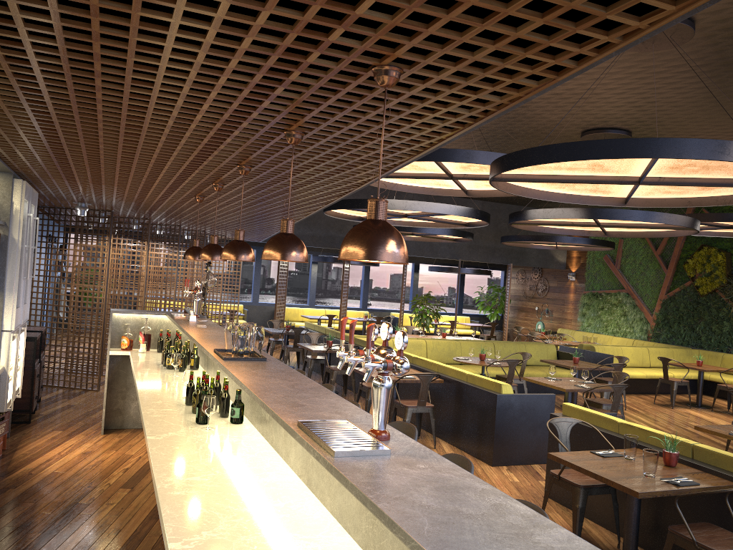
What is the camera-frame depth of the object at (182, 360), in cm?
613.3
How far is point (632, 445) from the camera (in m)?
4.702
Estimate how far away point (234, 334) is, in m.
4.218
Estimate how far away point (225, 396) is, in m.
4.362
